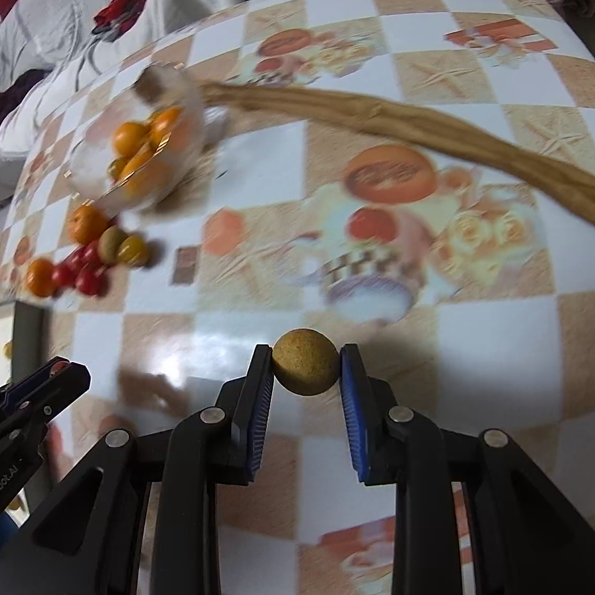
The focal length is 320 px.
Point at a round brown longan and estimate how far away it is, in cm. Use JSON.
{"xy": [305, 362], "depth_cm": 10.2}
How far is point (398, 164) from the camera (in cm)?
16.8
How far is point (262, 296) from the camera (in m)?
0.170
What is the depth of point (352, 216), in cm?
16.8
